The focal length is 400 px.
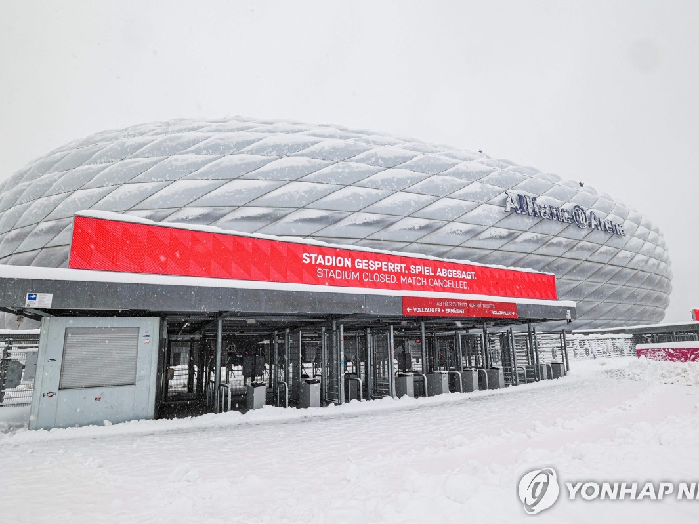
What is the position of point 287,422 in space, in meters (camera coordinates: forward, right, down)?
(9.40, -1.44, 3.77)

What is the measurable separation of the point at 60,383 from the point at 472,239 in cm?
2787

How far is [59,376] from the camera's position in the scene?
29.6 ft

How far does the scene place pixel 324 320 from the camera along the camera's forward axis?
43.2 feet

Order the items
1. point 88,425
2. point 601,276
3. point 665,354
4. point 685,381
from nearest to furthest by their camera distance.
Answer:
point 88,425, point 685,381, point 665,354, point 601,276

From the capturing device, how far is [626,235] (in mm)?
41896

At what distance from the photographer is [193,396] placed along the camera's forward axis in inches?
705

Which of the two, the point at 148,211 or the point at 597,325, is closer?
the point at 148,211

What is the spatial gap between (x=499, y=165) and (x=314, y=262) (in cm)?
2965

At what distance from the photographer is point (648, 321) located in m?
43.4

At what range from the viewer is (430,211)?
30394mm

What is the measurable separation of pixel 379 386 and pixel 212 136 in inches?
888

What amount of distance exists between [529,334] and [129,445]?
17.9 meters

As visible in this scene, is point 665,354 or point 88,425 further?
point 665,354

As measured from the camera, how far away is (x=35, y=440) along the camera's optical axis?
7878mm

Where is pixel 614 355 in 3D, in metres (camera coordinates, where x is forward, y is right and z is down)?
(36.99, 25.22, 8.86)

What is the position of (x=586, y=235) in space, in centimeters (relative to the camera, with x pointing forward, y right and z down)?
(3757, 2284, -259)

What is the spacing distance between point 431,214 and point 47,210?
2827 cm

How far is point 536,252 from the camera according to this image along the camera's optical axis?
112 ft

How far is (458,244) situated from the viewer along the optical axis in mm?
30739

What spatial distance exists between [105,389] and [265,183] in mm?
20507

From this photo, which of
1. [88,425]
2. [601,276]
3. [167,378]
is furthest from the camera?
[601,276]

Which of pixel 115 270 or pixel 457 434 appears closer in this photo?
pixel 457 434
